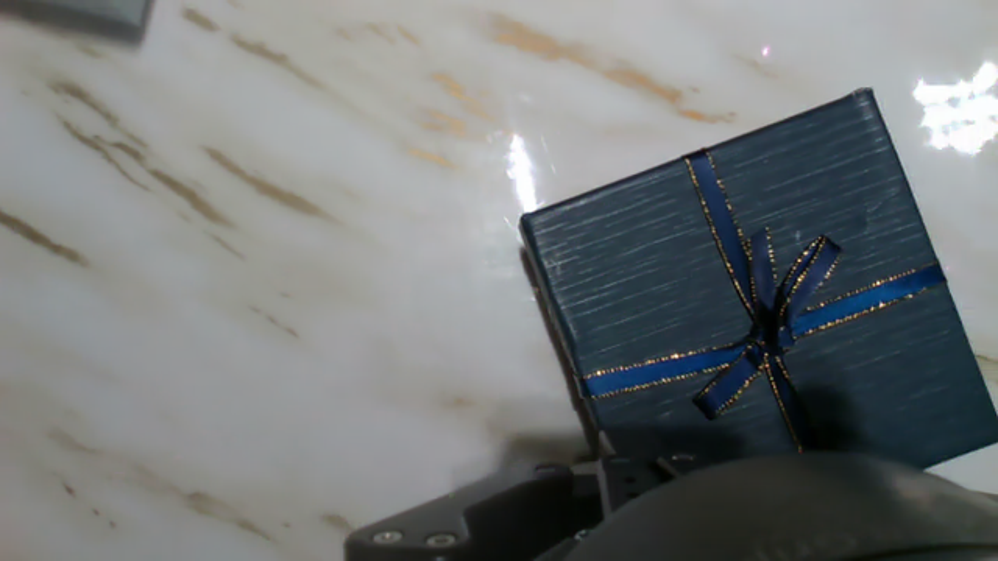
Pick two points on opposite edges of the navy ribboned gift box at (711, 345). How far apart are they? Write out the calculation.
Real span ≈ 14.0 cm
Edges: (580, 395), (935, 263)
Span in the image = sqrt((935 - 580)^2 + (395 - 263)^2) = 379 px
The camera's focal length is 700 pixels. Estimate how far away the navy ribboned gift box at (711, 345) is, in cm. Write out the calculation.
Distance from the camera = focal length * real span / span in the image = 700 * 14.0 / 379 = 25.9 cm
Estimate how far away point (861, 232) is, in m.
0.262
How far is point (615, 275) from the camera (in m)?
0.270
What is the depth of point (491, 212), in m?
0.358
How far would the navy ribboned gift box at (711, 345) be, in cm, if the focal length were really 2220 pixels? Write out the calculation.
Distance from the camera = focal length * real span / span in the image = 2220 * 14.0 / 379 = 82.0 cm
